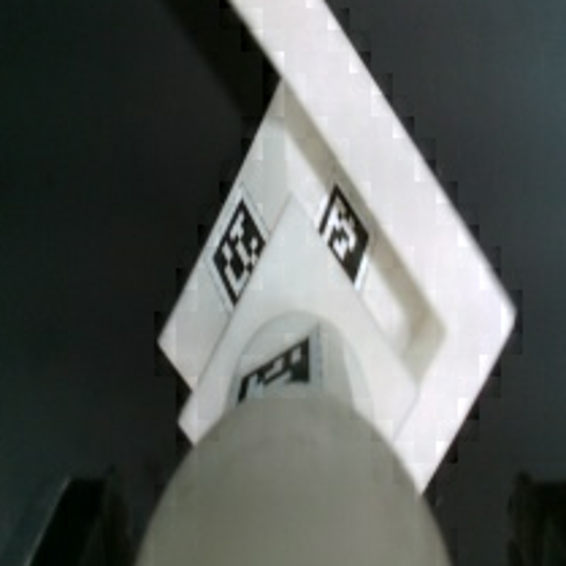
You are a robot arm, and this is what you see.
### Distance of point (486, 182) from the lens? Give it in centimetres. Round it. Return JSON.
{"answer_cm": 19}

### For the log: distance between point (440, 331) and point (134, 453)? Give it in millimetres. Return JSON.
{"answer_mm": 143}

